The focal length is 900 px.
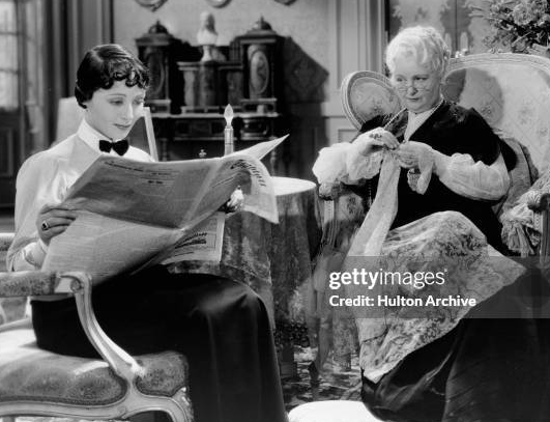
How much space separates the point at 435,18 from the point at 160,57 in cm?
232

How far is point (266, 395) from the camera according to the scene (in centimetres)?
190

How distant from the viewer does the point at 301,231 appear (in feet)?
10.2

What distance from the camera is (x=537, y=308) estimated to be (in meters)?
2.26

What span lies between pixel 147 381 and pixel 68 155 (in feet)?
1.75

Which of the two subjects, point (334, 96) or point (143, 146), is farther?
point (334, 96)

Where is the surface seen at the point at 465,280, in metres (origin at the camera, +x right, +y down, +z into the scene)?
(0.47, 0.17, 2.20)

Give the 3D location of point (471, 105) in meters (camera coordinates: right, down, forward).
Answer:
(0.60, -0.32, 2.76)

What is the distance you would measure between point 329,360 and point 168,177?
1.21m

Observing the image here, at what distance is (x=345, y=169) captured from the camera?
2.56 metres

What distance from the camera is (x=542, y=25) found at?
3.25 meters

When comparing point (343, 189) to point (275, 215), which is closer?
point (275, 215)

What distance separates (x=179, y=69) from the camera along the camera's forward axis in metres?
7.37

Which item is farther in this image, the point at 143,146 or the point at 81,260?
the point at 143,146

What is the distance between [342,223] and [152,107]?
4.81 metres

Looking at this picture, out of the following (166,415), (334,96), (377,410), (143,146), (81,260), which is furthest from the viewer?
(334,96)

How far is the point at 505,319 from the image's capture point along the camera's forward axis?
219cm

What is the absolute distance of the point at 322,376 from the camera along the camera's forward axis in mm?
2983

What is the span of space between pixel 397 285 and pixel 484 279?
213 mm

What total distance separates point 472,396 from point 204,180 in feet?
2.75

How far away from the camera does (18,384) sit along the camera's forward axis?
6.11 ft

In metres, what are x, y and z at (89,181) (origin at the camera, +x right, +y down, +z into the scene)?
(-0.34, -0.05, 1.65)

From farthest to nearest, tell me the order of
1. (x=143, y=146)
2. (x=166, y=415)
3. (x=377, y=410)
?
(x=143, y=146), (x=166, y=415), (x=377, y=410)
